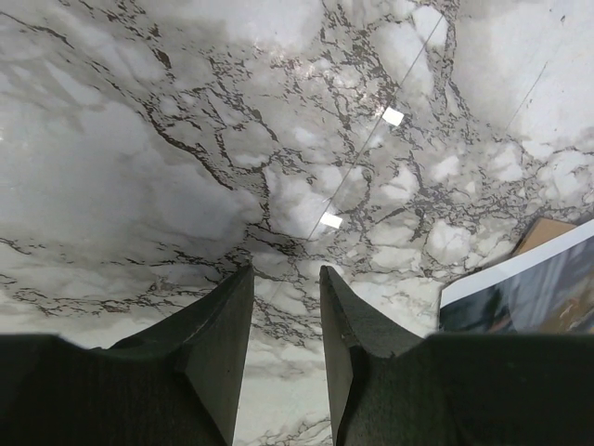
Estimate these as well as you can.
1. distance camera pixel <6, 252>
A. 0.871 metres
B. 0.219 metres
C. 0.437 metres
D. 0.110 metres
D. 0.110 metres
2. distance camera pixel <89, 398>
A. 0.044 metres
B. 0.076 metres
A. 0.044 metres
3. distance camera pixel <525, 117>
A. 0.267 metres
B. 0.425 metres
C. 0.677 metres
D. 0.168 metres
D. 0.168 metres
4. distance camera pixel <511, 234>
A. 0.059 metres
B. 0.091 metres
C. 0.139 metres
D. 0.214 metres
D. 0.214 metres
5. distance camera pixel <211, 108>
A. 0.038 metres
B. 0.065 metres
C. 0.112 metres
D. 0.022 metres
C. 0.112 metres
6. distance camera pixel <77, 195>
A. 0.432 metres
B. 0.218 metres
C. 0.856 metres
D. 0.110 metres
D. 0.110 metres
